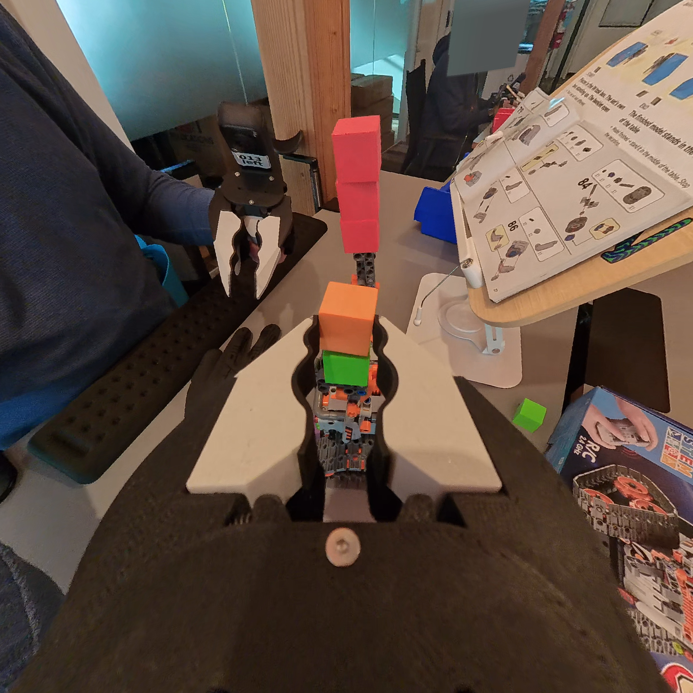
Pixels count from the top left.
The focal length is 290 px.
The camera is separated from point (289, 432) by 74 mm.
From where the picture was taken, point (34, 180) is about 298 mm away.
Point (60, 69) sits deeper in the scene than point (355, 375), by 1041 mm.
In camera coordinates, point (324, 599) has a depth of 44 mm.
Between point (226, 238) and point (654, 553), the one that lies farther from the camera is point (226, 238).
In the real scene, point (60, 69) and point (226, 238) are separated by 1706 mm, point to point.
